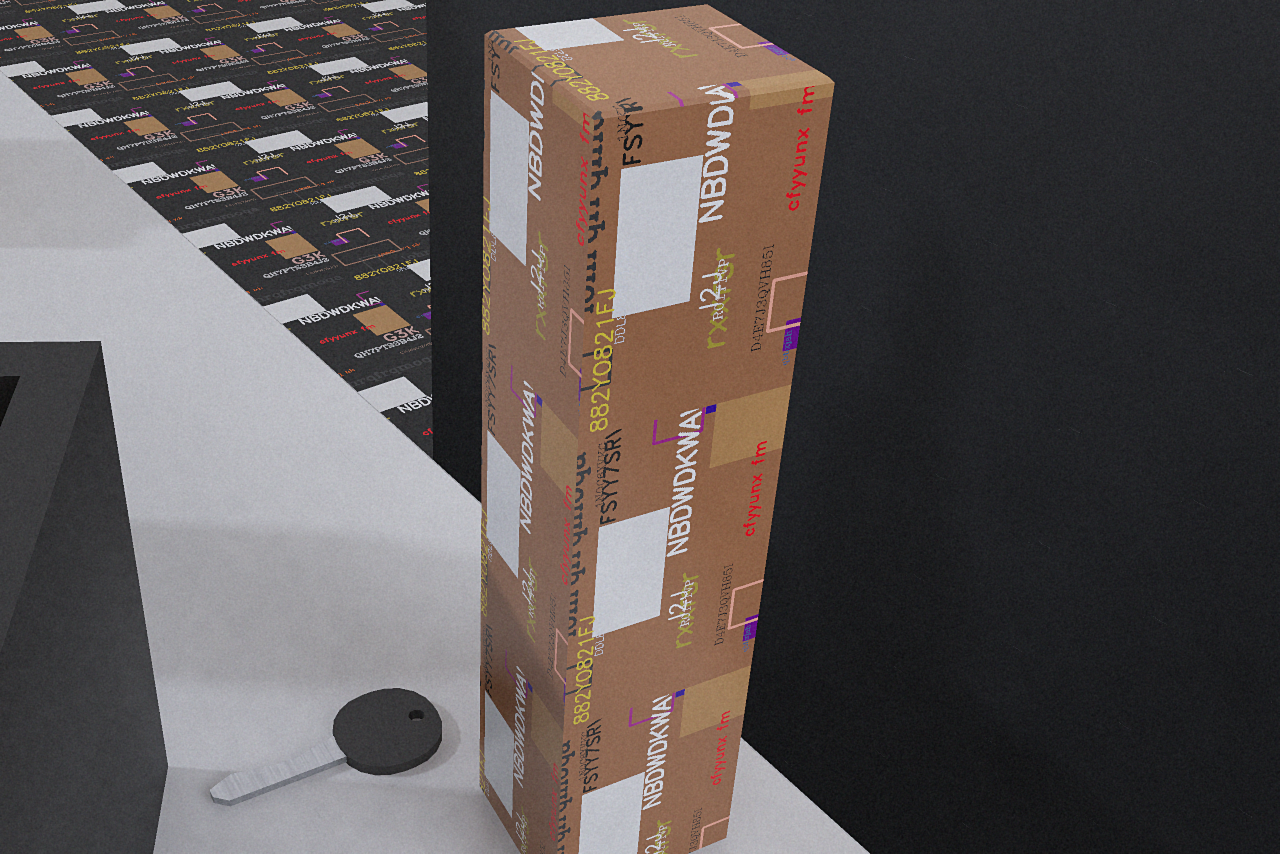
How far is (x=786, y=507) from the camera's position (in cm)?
84.9

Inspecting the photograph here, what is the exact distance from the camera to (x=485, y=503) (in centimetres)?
31.3

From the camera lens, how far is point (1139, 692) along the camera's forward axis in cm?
68.4

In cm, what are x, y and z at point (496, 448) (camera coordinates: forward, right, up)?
(30.0, -2.9, -0.4)

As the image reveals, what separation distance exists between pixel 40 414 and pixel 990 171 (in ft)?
1.573

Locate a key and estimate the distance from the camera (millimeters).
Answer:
(356, 742), 369 millimeters

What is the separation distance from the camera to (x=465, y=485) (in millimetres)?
1161

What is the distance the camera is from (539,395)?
27.4 cm

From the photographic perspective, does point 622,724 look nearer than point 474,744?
Yes

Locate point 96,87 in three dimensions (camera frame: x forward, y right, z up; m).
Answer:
(2.324, -0.845, 0.528)

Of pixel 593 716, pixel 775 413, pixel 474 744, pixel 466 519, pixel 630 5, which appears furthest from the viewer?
pixel 630 5

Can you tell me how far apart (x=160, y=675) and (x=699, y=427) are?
18.7 centimetres

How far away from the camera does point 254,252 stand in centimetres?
191.2

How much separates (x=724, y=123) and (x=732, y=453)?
6.9cm

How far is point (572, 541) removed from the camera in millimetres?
276

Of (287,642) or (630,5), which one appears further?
(630,5)

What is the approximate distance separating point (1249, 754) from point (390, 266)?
4.689ft

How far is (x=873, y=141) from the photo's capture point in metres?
0.708
